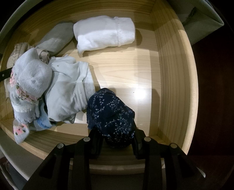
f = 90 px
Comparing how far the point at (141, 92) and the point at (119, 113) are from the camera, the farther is the point at (141, 92).
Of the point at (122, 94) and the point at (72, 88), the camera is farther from the point at (122, 94).
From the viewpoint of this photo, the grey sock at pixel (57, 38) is 95 millimeters away.
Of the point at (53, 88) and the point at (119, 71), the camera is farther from the point at (119, 71).
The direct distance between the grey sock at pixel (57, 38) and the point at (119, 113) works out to 144 millimeters.
